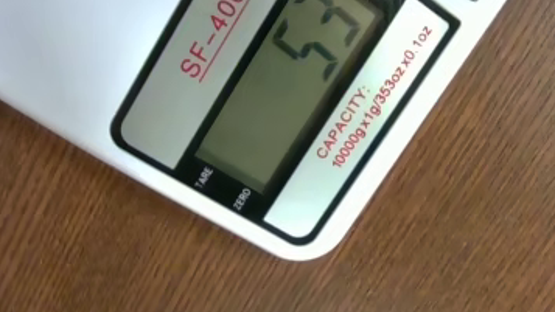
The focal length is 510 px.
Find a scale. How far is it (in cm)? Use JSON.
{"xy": [233, 48], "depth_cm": 11.5}
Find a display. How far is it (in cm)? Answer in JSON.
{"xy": [324, 30], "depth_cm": 11.7}
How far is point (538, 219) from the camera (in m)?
0.148
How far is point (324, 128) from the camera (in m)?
0.123
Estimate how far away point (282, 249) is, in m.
0.130
